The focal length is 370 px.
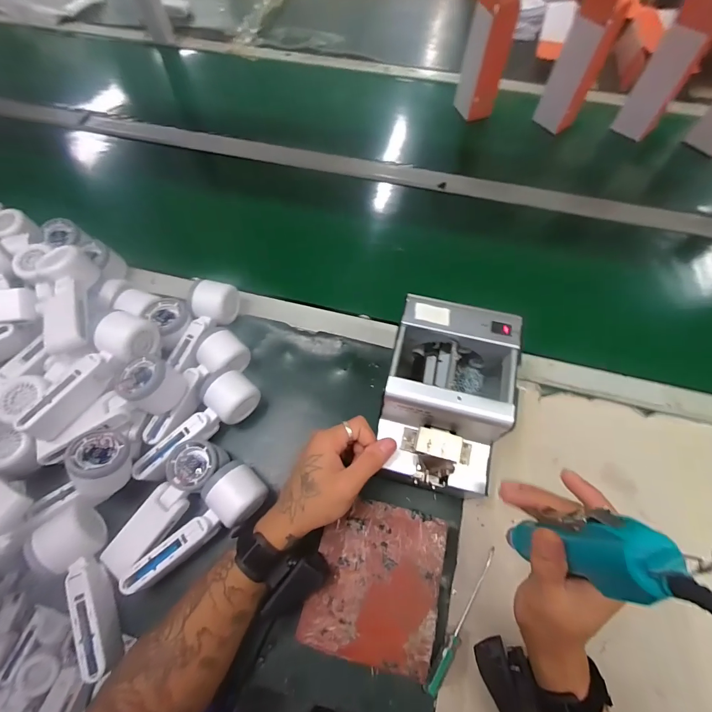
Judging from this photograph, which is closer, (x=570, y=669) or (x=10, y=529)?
(x=570, y=669)

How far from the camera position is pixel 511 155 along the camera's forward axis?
0.848m

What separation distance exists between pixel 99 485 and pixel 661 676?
626 millimetres

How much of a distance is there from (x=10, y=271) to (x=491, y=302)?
87.6 centimetres

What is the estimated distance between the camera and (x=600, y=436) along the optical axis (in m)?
0.468

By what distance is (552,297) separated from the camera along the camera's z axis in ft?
2.711

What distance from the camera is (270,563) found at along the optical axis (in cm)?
35.4

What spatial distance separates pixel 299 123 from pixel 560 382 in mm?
899

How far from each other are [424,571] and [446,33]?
144.0 cm

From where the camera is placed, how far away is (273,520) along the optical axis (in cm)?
36.5

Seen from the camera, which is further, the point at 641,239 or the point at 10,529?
the point at 641,239

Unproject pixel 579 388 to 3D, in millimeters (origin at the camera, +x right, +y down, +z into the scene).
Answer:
(302, 44, 495)

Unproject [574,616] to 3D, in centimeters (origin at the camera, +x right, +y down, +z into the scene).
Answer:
(15.9, 18.9, 26.6)

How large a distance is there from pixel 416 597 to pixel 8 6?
151.6cm

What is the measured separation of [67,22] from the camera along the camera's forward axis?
0.965 m

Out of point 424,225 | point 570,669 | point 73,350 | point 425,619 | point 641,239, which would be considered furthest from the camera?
point 641,239

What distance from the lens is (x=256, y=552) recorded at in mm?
350

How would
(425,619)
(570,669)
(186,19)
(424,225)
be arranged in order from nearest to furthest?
(570,669) < (425,619) < (424,225) < (186,19)

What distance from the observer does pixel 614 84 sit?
0.828m

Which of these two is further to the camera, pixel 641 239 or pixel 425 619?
pixel 641 239

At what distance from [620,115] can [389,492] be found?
33.54 inches

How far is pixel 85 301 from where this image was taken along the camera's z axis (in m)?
0.461

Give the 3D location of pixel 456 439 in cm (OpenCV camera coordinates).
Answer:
(10.4, 8.6, 37.9)
